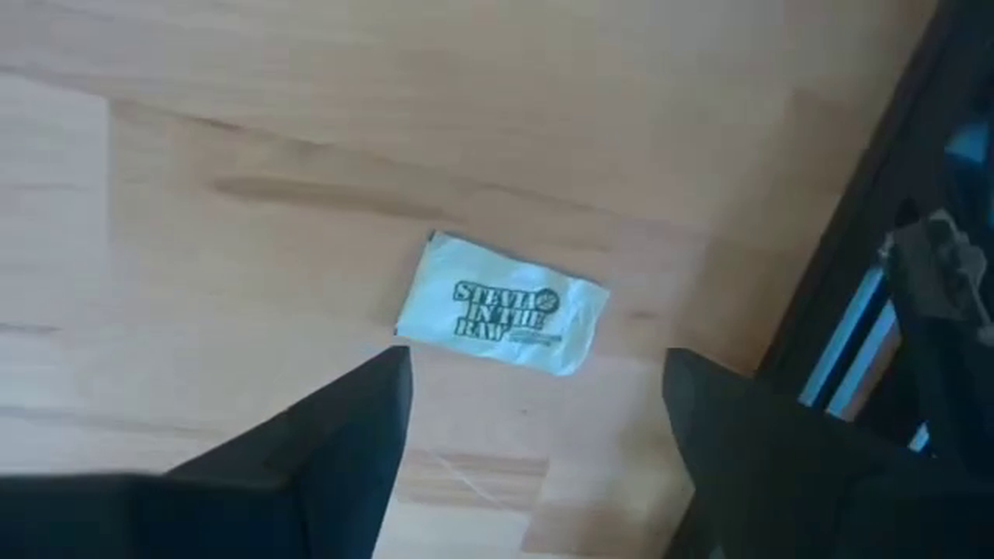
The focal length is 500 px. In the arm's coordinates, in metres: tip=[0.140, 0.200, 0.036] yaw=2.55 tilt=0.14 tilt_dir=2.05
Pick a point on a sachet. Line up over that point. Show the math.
Sachet: at (500, 325)
Spot straight below the gripper: (517, 287)
Offset right in the picture: about -0.005 m
Offset up in the picture: about -0.012 m
Picture right, in the arm's axes = (cos(yaw), sin(yaw)) = (cos(2.55), sin(2.55)) = (-0.830, 0.558)
Picture up, in the arm's axes = (-sin(yaw), cos(yaw)) = (-0.558, -0.830)
Move = offset right * picture right + offset up * picture up = -0.005 * (-0.830, 0.558) + (-0.012) * (-0.558, -0.830) = (0.011, 0.007) m
Goal = tip + move = (0.140, 0.200) + (0.011, 0.007) = (0.151, 0.207) m
Length of the move = sqrt(0.011^2 + 0.007^2) = 0.013 m
Already lined up (within 0.02 m)? 0.013 < 0.02, so yes
